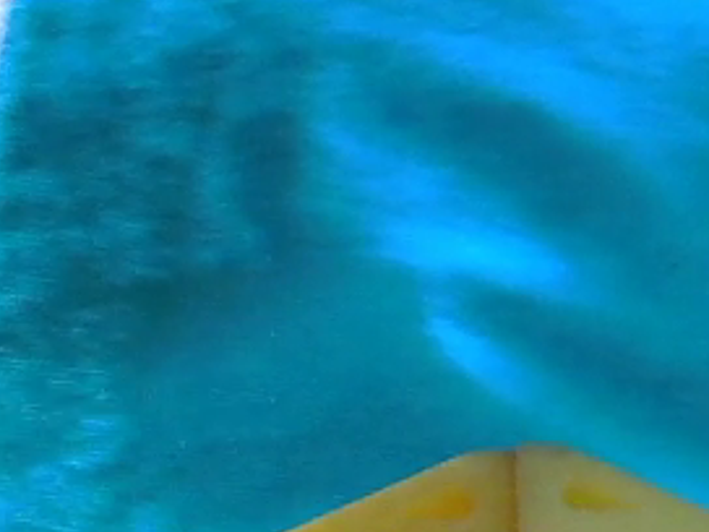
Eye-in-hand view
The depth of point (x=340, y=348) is 121mm.
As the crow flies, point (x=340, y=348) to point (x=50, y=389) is 32mm.
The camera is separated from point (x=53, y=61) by 108mm.
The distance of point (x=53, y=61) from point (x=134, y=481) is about 48mm.
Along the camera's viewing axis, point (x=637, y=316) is 123mm out.
